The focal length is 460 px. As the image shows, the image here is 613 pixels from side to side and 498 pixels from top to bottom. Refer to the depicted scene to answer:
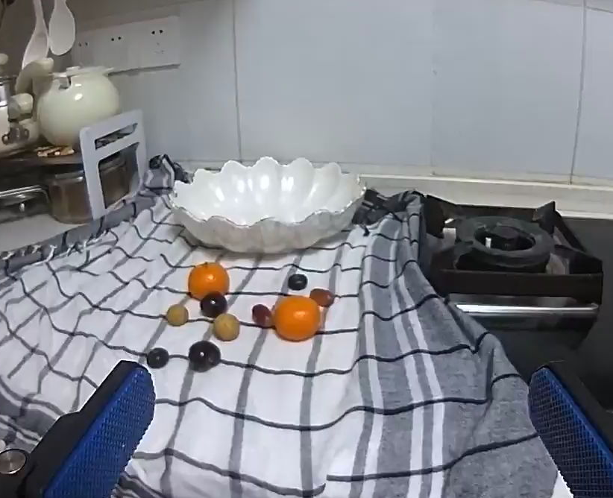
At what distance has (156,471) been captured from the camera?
0.988ft

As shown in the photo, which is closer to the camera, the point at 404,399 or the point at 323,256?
the point at 404,399

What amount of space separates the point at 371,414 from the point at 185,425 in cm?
14.6

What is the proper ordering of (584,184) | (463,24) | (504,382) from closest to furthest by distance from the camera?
(504,382) → (463,24) → (584,184)

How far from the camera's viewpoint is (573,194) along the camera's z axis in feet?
2.335

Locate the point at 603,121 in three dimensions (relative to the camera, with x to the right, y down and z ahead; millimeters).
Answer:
(517, -219, 660)

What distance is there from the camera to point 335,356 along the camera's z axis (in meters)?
0.418

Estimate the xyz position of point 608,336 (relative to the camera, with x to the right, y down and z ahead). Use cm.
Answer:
(31.1, 9.6, 39.8)

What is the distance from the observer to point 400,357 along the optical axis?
0.396m

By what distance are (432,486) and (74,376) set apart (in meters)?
0.328

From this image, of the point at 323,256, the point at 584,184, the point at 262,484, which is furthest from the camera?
the point at 584,184

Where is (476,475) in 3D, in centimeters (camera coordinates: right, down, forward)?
(11.0, 15.4, 26.7)

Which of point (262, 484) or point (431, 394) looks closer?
point (262, 484)

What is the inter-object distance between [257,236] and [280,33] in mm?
382

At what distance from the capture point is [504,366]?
0.345 m

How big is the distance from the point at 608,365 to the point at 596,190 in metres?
0.463

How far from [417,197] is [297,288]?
26.3 centimetres

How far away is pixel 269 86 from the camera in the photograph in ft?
2.504

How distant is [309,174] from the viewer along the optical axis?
2.543ft

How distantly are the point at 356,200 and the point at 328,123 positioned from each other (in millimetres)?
229

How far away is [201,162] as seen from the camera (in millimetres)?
854

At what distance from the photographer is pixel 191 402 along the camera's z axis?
1.181ft

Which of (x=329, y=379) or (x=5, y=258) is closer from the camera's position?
(x=329, y=379)
